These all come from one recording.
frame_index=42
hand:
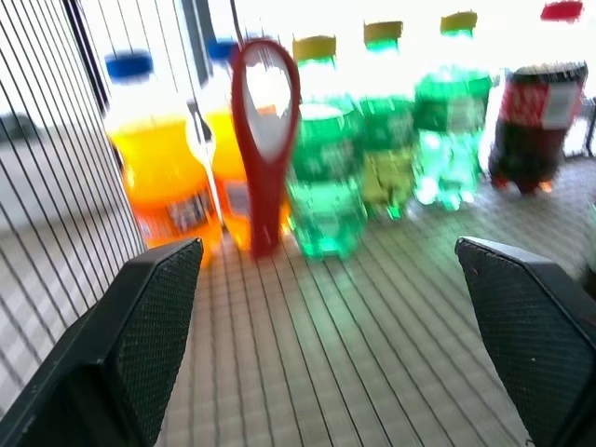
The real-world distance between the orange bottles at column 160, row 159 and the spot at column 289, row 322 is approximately 14.4 cm.
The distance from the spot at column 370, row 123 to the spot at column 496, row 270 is 23.5 cm.
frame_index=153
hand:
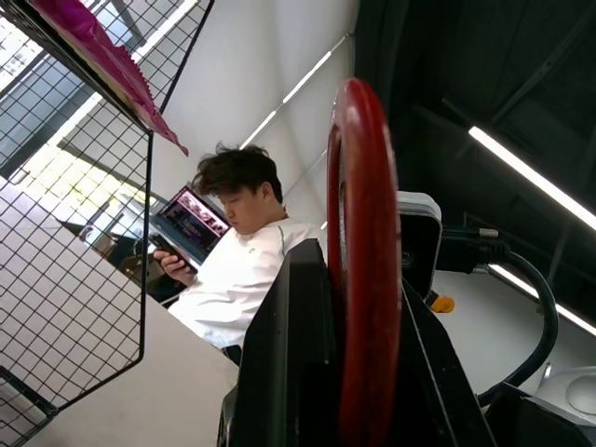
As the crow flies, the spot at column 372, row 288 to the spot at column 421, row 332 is 2.0 cm.
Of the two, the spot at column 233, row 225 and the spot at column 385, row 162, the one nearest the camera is the spot at column 385, row 162.
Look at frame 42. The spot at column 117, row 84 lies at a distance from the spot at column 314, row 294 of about 19.5 cm.
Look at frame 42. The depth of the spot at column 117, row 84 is 23.7 cm.
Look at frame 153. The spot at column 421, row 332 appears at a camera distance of 6.8 cm.
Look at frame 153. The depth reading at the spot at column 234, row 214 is 99.9 cm.
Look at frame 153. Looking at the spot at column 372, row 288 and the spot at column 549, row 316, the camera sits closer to the spot at column 372, row 288.
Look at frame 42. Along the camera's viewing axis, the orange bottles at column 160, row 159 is 25.6 cm out.
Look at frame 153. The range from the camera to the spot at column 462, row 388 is 6.1 cm.
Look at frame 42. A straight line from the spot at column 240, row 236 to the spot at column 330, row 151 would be 11.1 cm long.
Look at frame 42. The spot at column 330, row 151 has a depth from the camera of 25.2 cm.
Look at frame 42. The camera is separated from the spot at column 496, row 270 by 8.3 cm.
